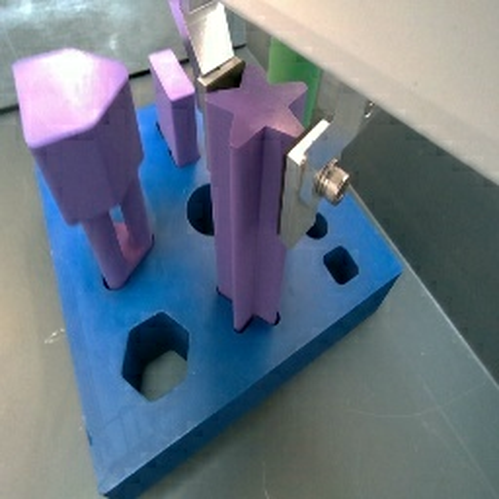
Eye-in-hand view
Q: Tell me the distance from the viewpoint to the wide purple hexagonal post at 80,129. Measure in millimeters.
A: From the viewpoint of this photo, the wide purple hexagonal post at 80,129 is 130 mm away.
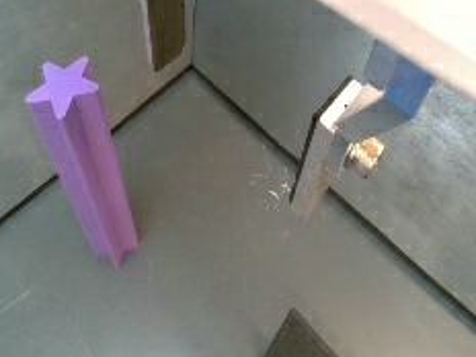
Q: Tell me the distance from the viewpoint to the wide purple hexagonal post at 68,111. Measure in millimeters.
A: From the viewpoint of this photo, the wide purple hexagonal post at 68,111 is 189 mm away.
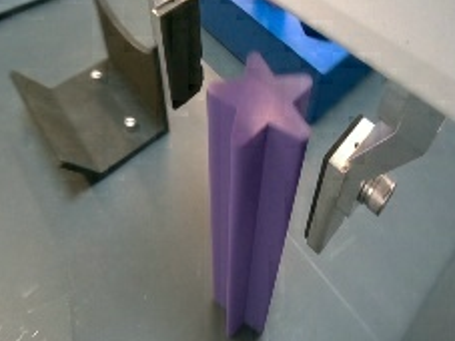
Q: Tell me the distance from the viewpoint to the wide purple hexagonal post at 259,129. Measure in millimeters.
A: From the viewpoint of this photo, the wide purple hexagonal post at 259,129 is 116 mm away.
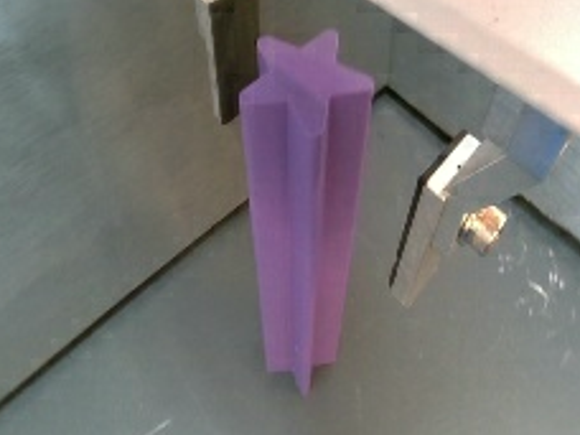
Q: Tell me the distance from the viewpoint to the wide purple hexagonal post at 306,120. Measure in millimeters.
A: From the viewpoint of this photo, the wide purple hexagonal post at 306,120 is 121 mm away.
